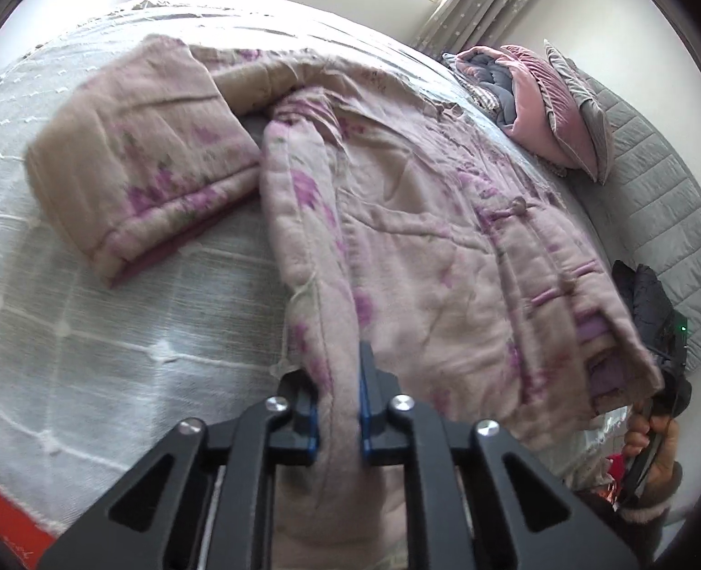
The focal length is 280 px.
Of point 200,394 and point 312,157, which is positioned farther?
point 312,157

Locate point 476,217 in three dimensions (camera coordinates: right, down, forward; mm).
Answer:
(120, -64, 244)

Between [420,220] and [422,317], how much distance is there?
74 millimetres

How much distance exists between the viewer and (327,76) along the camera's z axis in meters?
0.25

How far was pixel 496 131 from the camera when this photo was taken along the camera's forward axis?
2.374 ft

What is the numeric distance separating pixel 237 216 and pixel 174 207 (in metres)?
0.05

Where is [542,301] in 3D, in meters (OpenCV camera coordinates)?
(0.156, 0.014, 0.192)

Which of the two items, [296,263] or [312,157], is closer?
[296,263]

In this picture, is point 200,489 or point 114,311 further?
point 114,311

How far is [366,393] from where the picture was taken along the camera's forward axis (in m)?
0.09

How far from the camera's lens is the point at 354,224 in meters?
0.18

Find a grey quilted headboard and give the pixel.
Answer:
(646, 184)

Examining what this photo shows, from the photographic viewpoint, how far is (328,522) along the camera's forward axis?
77mm

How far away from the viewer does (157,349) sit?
120 millimetres

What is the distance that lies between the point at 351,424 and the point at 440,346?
0.320 feet

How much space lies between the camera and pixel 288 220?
0.408 feet

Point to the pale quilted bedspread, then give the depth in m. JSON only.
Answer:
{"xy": [98, 339], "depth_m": 0.104}

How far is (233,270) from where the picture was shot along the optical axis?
0.16m

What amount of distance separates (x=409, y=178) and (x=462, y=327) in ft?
0.40

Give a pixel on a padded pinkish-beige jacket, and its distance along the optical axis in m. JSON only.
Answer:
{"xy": [418, 248], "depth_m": 0.189}
